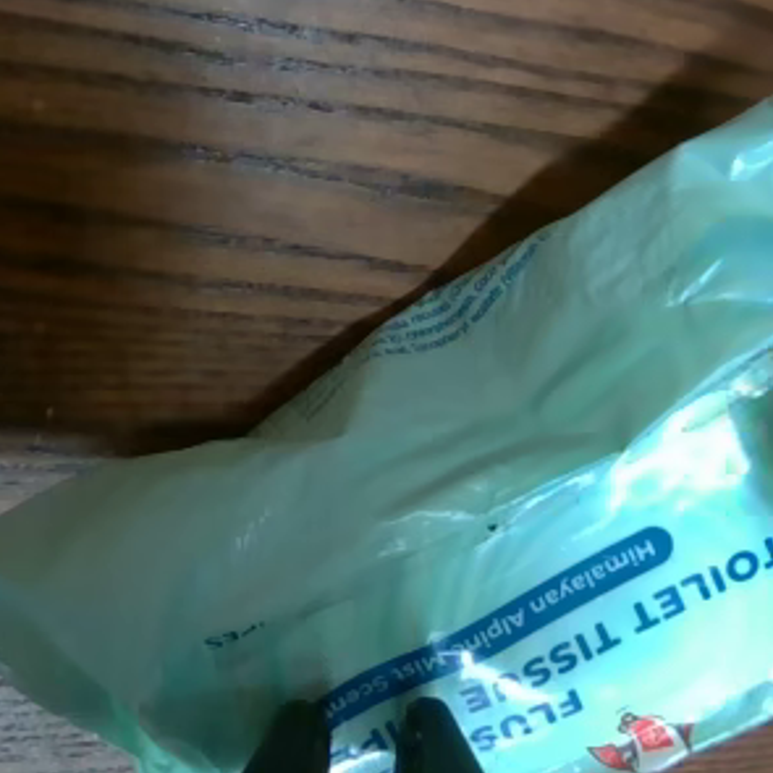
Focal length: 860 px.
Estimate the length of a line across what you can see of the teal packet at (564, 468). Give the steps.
Actual size ~ 6.5 cm
Endpoints: (462, 279), (714, 742)
Size in the image = sqrt((714 - 462)**2 + (742 - 279)**2) = 527 px
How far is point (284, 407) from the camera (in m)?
0.116
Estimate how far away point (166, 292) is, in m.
0.108
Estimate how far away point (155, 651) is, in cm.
9.3
